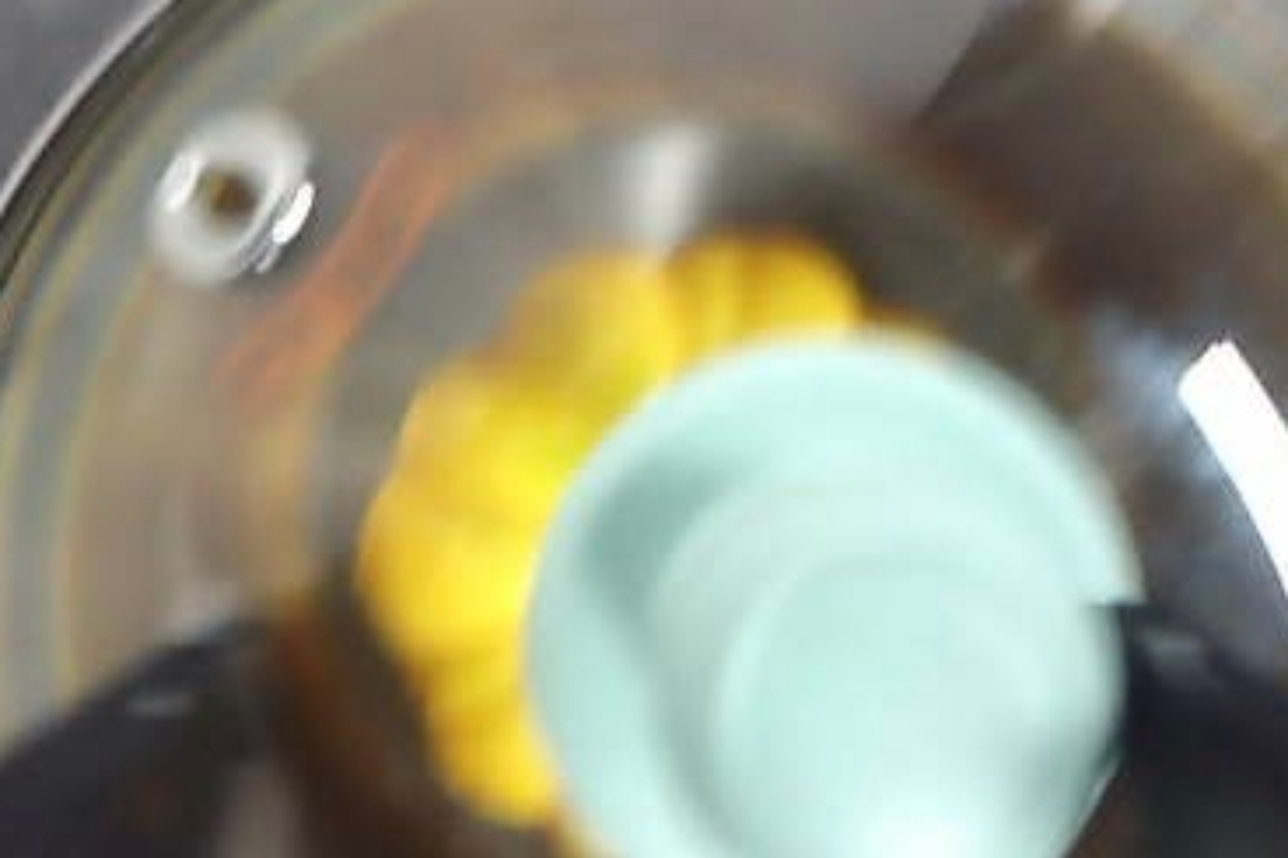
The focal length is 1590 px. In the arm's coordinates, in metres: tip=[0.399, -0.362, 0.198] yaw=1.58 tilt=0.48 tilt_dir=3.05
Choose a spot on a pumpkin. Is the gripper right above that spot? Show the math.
Pumpkin: at (456, 502)
Going straight down, the gripper lands at: (697, 657)
Error right in the image ~ -0.023 m
Error up in the image ~ 0.011 m
Image right, in the arm's axes = (cos(yaw), sin(yaw)) = (cos(1.58), sin(1.58)) = (-0.009, 1.000)
Image up, in the arm's axes = (-sin(yaw), cos(yaw)) = (-1.000, -0.009)
Move = error right * image right + error up * image up = -0.023 * (-0.009, 1.000) + 0.011 * (-1.000, -0.009) = (-0.011, -0.023) m
Goal = tip + move = (0.399, -0.362) + (-0.011, -0.023) = (0.388, -0.385) m
Distance to move = sqrt((-0.011)**2 + (-0.023)**2) = 0.025 m
Lined up (within 0.02 m)? 0.025 >= 0.02, so no
